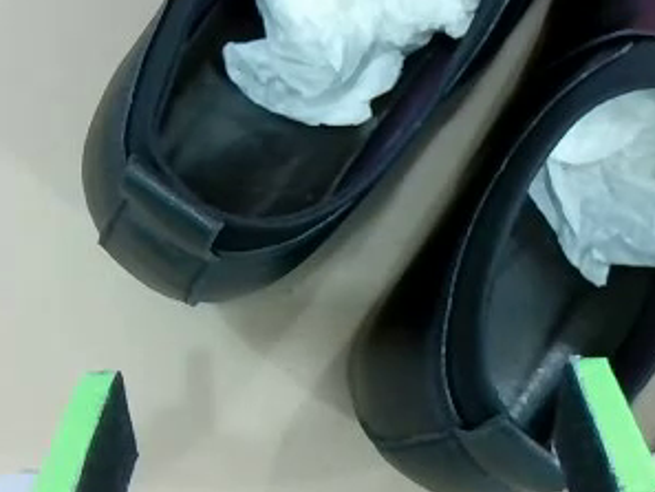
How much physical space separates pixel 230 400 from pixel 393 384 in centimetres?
7.5

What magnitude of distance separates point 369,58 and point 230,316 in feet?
0.33

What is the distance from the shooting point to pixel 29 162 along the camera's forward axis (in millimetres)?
251

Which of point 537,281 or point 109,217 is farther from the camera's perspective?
point 537,281

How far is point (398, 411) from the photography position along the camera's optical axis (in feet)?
0.66

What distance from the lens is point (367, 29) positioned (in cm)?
20.4

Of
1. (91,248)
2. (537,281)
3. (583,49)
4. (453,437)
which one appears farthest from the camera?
(91,248)

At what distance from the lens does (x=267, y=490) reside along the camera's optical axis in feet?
0.85

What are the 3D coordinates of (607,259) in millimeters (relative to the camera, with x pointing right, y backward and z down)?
(85, -234, 5)

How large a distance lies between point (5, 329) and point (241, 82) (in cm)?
11.6

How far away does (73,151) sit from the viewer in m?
0.25

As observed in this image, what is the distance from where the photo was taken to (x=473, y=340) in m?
0.18

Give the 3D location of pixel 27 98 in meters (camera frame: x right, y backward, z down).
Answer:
(-0.101, -0.252, -0.048)

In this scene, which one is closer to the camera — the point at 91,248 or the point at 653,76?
the point at 653,76

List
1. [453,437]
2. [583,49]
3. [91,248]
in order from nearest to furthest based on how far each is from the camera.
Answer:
1. [453,437]
2. [583,49]
3. [91,248]

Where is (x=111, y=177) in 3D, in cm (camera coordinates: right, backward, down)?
(-4.8, -17.4, -1.5)

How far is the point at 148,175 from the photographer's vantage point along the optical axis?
0.17 metres

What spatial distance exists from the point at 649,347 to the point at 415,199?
0.10 metres

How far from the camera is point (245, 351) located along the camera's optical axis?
259 millimetres

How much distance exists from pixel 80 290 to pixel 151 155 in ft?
0.33

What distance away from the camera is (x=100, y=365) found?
9.94 inches

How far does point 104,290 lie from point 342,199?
105mm

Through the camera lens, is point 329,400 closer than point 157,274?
No
